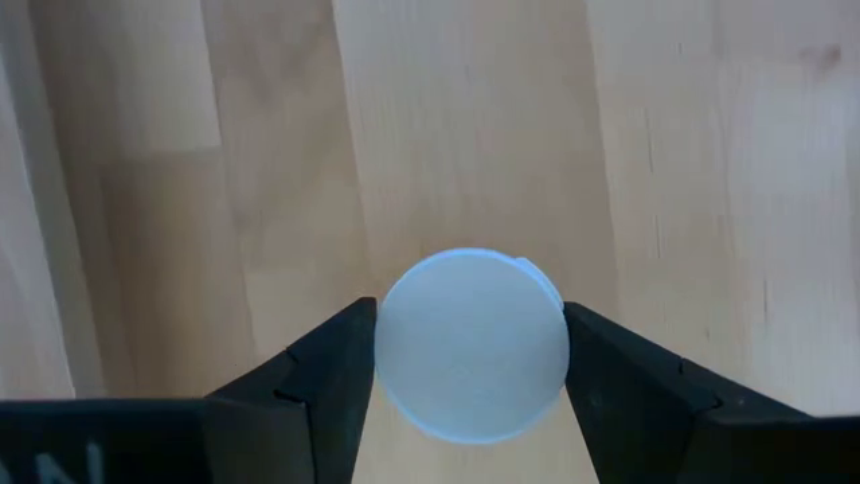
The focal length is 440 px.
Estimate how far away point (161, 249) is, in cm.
16.3
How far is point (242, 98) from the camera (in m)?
0.160
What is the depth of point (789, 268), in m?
0.168
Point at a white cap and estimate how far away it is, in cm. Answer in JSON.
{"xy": [470, 342], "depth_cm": 9.6}
